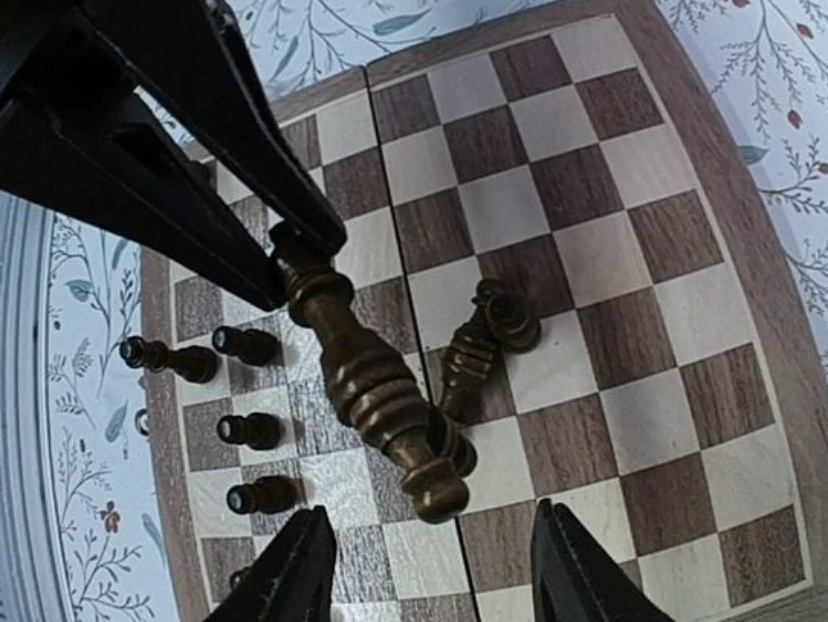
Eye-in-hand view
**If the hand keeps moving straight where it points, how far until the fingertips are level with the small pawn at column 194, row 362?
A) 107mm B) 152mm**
A) 107mm

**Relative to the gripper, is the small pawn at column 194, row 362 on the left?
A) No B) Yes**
B) Yes

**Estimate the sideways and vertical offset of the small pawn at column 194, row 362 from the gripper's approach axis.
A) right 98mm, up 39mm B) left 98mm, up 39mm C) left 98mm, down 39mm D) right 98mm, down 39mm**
C) left 98mm, down 39mm

